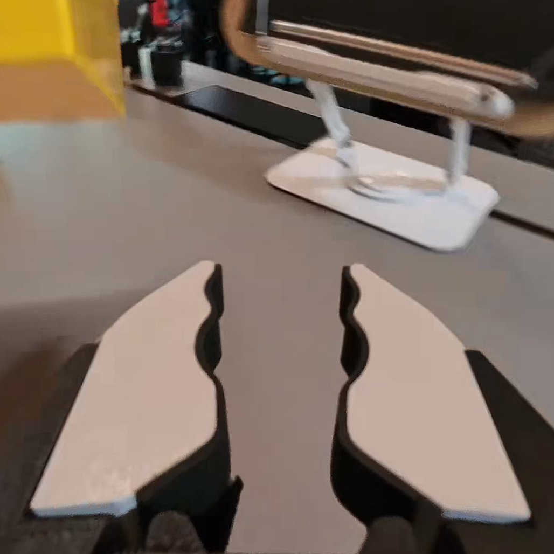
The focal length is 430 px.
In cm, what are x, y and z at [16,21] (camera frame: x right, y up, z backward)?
(-9.0, 8.8, -15.6)

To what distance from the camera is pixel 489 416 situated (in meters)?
0.077

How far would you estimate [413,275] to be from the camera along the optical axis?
0.373 metres

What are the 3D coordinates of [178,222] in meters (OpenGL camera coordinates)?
(-0.094, 0.050, -0.420)

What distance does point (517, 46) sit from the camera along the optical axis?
0.975 ft

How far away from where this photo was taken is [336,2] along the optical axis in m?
0.356

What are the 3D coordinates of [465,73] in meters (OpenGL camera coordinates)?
(0.136, 0.145, -0.314)

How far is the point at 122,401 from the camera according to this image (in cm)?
7.9

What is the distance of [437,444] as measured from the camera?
72 mm

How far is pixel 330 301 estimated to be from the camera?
34.2 centimetres

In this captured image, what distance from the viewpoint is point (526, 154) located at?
2.401 metres

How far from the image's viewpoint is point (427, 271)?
1.234 ft
